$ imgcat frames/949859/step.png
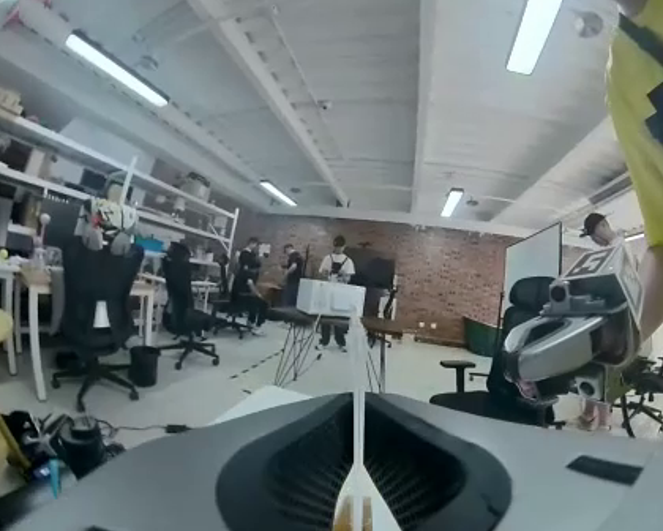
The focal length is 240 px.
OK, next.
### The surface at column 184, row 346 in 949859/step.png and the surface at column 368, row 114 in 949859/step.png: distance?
3.3 m

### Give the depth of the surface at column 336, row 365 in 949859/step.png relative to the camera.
2.9 m

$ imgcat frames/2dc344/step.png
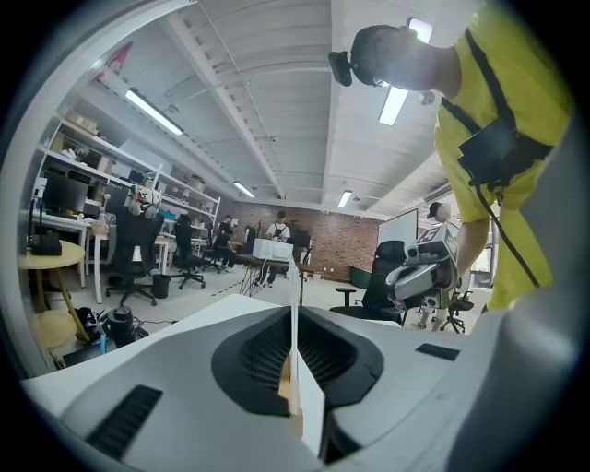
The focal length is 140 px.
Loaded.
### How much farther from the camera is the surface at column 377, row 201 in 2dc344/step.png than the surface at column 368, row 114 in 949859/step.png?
1.6 m

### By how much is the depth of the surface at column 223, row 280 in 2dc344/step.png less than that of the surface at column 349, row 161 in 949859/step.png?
1.1 m

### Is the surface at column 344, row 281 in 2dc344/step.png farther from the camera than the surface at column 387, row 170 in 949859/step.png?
yes

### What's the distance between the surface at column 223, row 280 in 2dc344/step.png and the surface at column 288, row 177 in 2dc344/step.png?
3.3 m

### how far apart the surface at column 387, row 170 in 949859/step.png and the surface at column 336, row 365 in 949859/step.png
3.1 m

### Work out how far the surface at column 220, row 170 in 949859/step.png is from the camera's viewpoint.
4.2 m

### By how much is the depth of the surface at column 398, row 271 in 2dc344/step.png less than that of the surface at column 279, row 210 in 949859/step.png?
5.2 m

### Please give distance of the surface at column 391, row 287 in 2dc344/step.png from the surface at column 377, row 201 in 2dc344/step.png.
4.9 m

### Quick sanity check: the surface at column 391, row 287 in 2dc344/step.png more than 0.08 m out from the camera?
yes

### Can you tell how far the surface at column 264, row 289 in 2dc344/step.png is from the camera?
2.8 m

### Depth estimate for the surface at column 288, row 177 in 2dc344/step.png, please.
4.0 m

